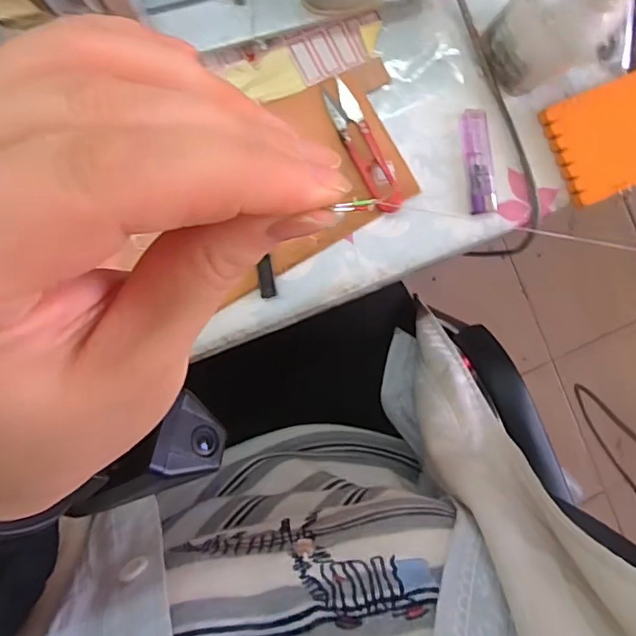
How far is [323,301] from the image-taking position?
14.64 inches

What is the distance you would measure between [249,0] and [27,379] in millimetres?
321

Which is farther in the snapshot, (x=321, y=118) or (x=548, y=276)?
(x=548, y=276)

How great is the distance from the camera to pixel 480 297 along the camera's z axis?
3.457 feet

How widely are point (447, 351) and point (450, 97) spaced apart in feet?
0.662

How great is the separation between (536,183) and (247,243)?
328mm

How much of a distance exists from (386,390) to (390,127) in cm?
22.4

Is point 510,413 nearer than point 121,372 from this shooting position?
No

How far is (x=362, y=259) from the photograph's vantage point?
370mm

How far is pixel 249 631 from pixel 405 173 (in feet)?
0.940

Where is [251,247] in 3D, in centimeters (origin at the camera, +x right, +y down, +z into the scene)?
(-1.3, -1.5, 11.1)

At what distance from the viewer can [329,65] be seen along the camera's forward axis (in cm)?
35.9

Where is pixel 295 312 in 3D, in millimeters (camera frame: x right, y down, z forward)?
(-14, -6, 372)

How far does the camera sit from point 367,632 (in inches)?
8.68

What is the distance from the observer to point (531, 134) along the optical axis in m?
0.366

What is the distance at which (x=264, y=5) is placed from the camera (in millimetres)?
338

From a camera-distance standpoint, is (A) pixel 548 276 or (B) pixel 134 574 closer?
(B) pixel 134 574

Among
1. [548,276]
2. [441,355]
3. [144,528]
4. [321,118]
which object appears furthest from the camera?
[548,276]

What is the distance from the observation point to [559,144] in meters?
0.358

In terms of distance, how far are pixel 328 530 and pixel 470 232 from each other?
22.6cm

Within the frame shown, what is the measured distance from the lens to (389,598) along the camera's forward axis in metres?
0.230

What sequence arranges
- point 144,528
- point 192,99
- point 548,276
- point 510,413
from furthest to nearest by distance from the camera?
point 548,276
point 510,413
point 144,528
point 192,99

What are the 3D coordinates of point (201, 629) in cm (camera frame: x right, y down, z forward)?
(-4.4, 12.3, 22.8)
